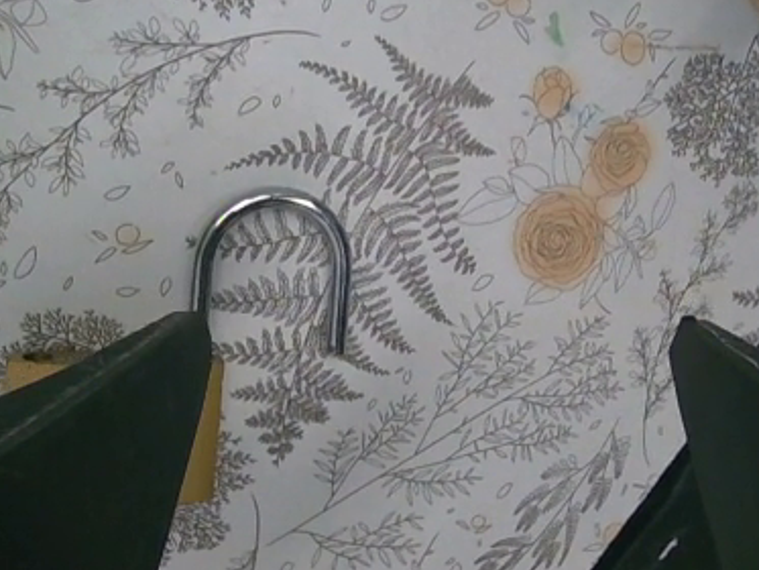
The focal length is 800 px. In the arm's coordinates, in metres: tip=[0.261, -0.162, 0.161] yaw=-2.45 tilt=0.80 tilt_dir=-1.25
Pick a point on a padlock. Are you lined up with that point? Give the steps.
Padlock: pixel (330, 226)
Spot straight below the gripper: (305, 233)
Offset right in the image ≈ 0.008 m
Offset up in the image ≈ 0.002 m
Image right, in the arm's axes = (cos(yaw), sin(yaw)) = (cos(-2.45), sin(-2.45)) = (-0.770, -0.638)
Image up, in the arm's axes = (-sin(yaw), cos(yaw)) = (0.638, -0.770)
Move = offset right × image right + offset up × image up = 0.008 × (-0.770, -0.638) + 0.002 × (0.638, -0.770) = (-0.005, -0.007) m
New position = tip + move = (0.261, -0.162) + (-0.005, -0.007) = (0.256, -0.169) m
Distance to move = √((-0.005)² + (-0.007)²) = 0.009 m
Lined up (within 0.02 m)? 0.009 < 0.02, so yes
